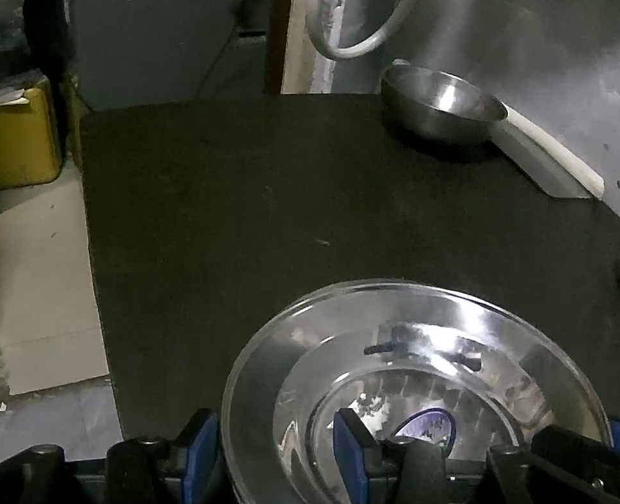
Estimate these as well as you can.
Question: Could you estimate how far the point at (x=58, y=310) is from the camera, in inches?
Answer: I'd estimate 44.5 in.

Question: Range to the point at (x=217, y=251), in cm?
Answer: The point at (x=217, y=251) sits about 28.7 cm away.

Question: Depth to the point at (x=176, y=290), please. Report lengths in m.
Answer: Close to 0.258 m.

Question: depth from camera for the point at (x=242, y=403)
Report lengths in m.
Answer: Depth: 0.171 m.

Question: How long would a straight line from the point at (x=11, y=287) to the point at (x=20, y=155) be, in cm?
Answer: About 49.3 cm.

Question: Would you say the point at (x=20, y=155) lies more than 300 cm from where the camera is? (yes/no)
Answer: no

